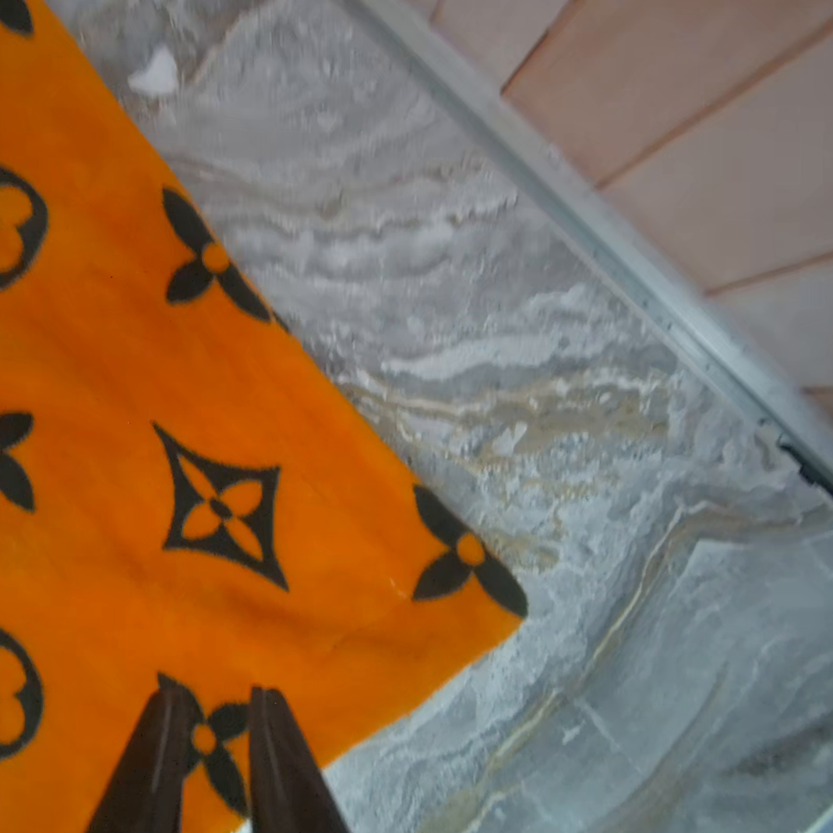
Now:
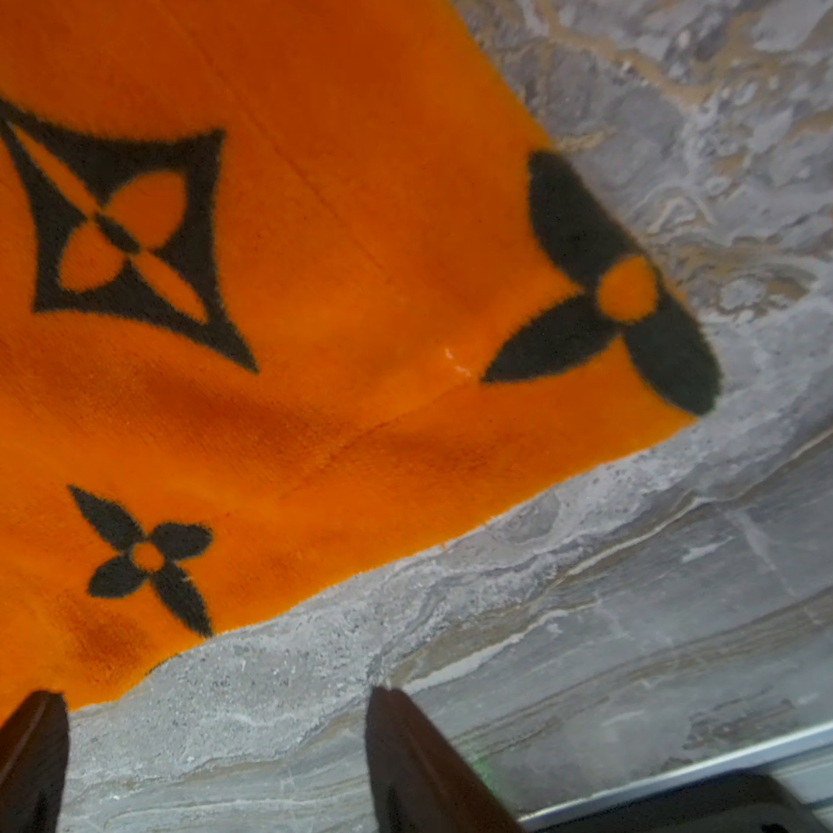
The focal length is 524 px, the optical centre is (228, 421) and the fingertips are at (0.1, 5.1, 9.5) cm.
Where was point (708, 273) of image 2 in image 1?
[510, 547]
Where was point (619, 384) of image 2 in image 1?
[479, 599]
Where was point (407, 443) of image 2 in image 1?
[376, 641]
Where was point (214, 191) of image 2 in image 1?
[275, 492]
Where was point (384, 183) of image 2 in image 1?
[351, 493]
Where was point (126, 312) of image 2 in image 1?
[216, 552]
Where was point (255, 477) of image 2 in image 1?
[287, 662]
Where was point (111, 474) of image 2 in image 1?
[191, 660]
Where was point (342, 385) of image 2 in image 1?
[337, 601]
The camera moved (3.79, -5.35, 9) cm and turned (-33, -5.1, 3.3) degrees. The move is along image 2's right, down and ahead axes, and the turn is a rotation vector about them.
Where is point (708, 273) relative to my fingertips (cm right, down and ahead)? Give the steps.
Match in image 1: (510, 547)
Lens distortion: small
Corrected for the turn = (510, 547) rotated by (33, 5.1, -3.3) degrees = (586, 214)
Disparity in x = 586 - 708 = -122 px
Pixels from centre = 586 - 228 = 358 px
Depth = (focal length × move right - pixels from centre × move ahead) / disparity = (524 × 3.79 - 358 × 9) / (-122) = (1985.96 - 3222) / (-122) = -1236.04 / (-122) = 10.1 cm
Right of the camera ≈ 9.3 cm
Down from the camera ≈ -2.7 cm
Offset = (right, down, depth) - fingertips = (9.3, -2.7, 10.1) - (0.1, 5.1, 9.5) = (9.2, -7.8, 0.6) cm
Between the fingers? no
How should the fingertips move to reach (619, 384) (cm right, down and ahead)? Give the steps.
Match in image 1: (479, 599)
Lens distortion: small, but non-square pixels can throw off triangulation
Depth by eye ≈ 11.7 cm
Right of the camera = (x - centre x) × depth / focal length = (619 - 228) × 11.7 / 524 = 8.7 cm
Down from the camera = (y - centre y) × depth / focal length = (384 - 421) × 11.7 / 524 = -0.8 cm
Offset = (right, down, depth) - fingertips = (8.7, -0.8, 11.7) - (0.1, 5.1, 9.5) = (8.6, -5.9, 2.2) cm
Between the fingers? no
